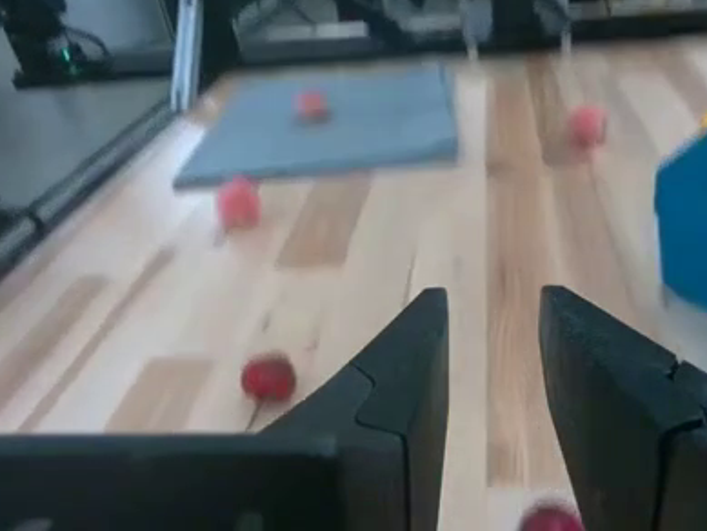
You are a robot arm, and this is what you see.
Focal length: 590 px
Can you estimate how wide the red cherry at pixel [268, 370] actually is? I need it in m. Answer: 0.024 m
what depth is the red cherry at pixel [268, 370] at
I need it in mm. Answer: 267 mm
